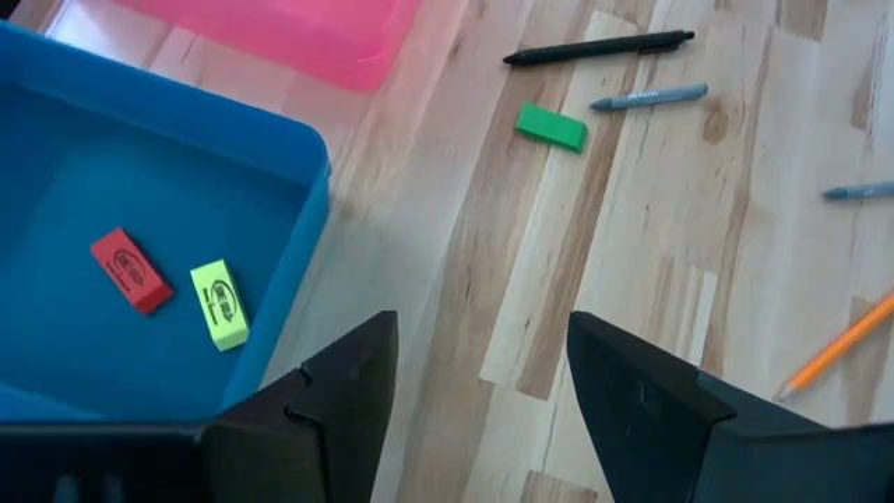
the blue bin at [302, 166] gripper-relative location (meters): left 0.10, then up 0.01, then forward 0.17
